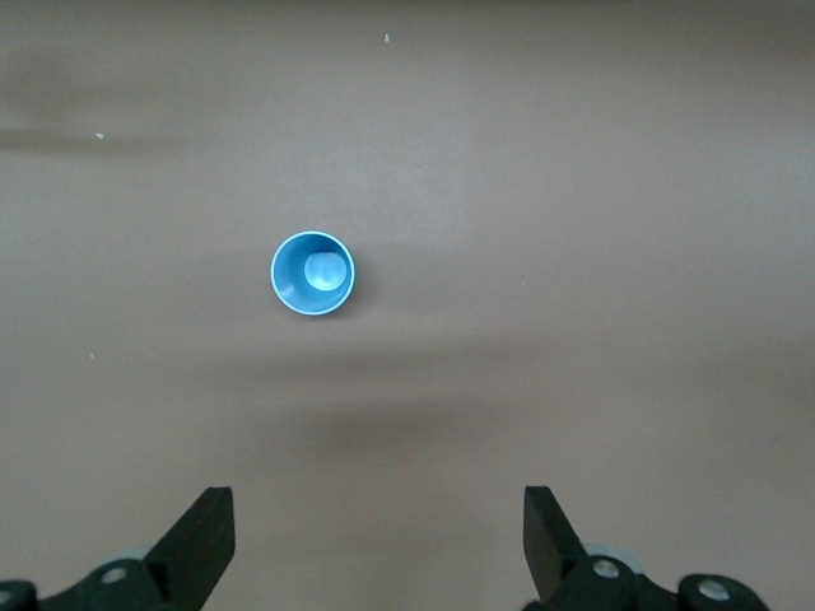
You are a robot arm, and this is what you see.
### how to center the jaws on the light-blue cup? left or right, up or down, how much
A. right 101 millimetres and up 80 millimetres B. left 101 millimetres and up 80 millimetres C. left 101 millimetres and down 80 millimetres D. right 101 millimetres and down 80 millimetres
B.

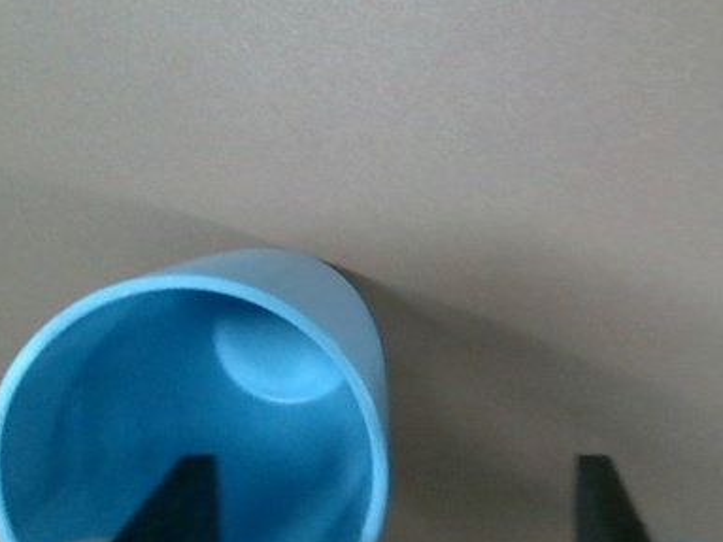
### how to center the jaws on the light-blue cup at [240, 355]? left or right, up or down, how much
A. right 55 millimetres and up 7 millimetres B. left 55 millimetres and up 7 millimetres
B.

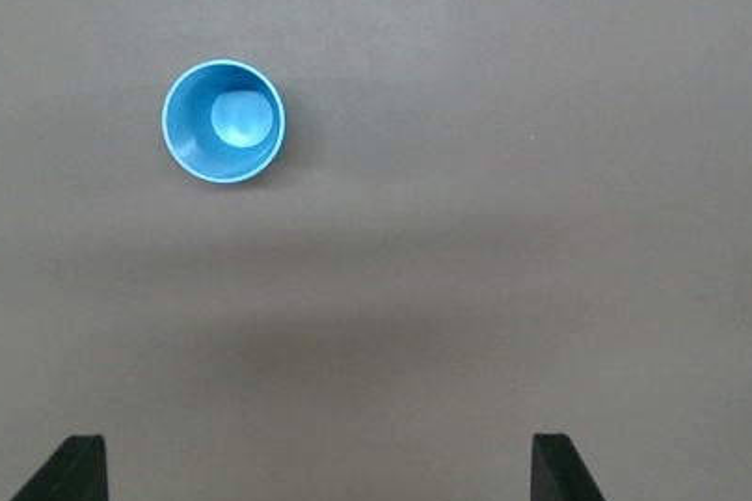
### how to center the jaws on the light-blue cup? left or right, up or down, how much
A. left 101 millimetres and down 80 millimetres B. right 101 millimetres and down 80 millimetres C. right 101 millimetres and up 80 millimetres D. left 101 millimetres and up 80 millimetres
D.

